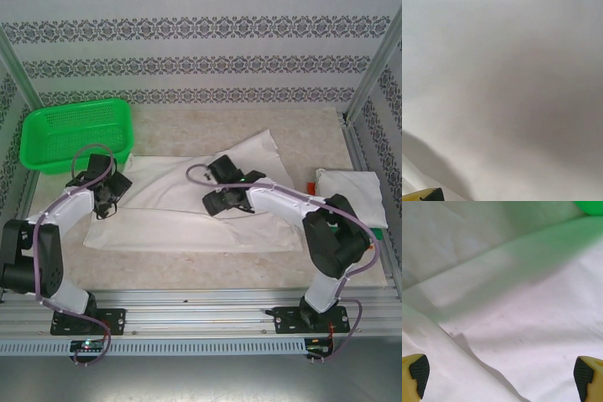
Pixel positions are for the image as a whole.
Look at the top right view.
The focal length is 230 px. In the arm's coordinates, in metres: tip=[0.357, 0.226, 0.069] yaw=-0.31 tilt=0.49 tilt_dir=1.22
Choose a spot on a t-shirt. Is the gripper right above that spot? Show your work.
T-shirt: pixel (546, 89)
Going straight down, the gripper lands at: (528, 170)
Offset right in the image ≈ 0.012 m
Offset up in the image ≈ 0.054 m
Image right, in the arm's axes = (cos(yaw), sin(yaw)) = (cos(-0.31), sin(-0.31)) = (0.952, -0.305)
Image up, in the arm's axes = (-sin(yaw), cos(yaw)) = (0.305, 0.952)
Move = offset right × image right + offset up × image up = 0.012 × (0.952, -0.305) + 0.054 × (0.305, 0.952) = (0.028, 0.048) m
New position = tip + move = (0.357, 0.226) + (0.028, 0.048) = (0.385, 0.274) m
Distance to move = √(0.028² + 0.048²) = 0.056 m
Lined up (within 0.02 m)? 0.056 ≥ 0.02, so no
